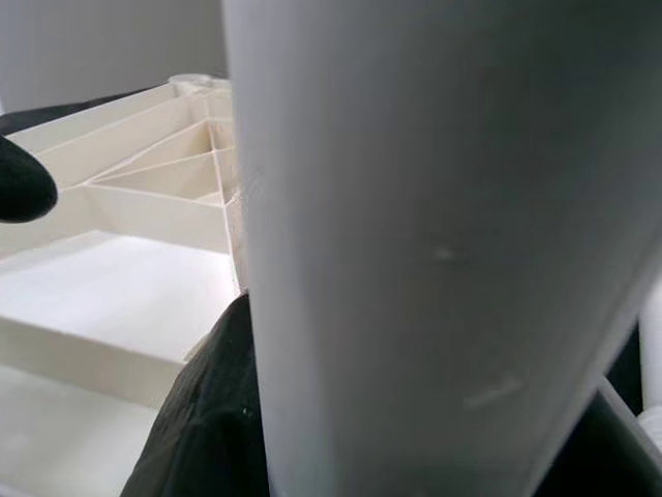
point 618,226 depth (from camera) - 0.062 m
camera depth of point 520,139 - 0.045 m
depth at point 374,204 - 0.051 m
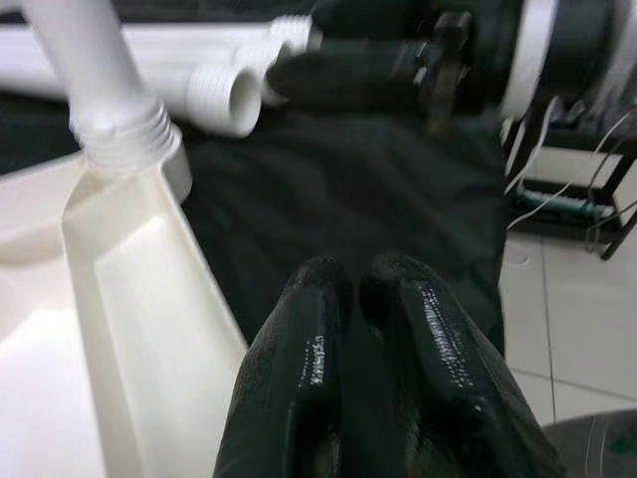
point 112,240 depth (from camera) - 0.218 m
camera depth of point 550,34 - 0.135 m
depth at point 124,255 - 0.214 m
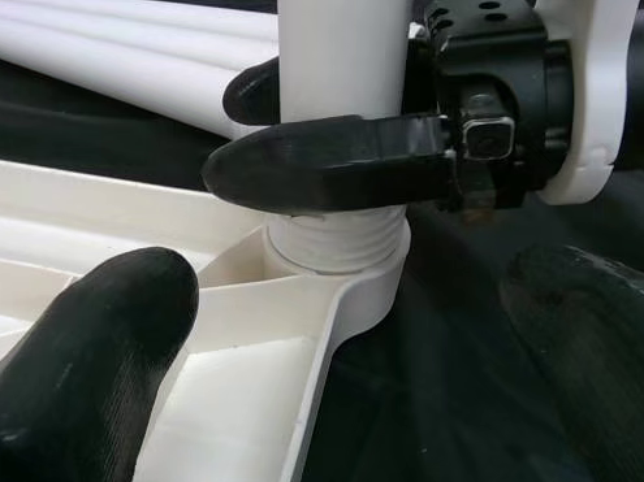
point 537,121 depth (from camera) - 0.136 m
camera depth of point 323,264 - 0.178 m
depth at point 35,198 - 0.228 m
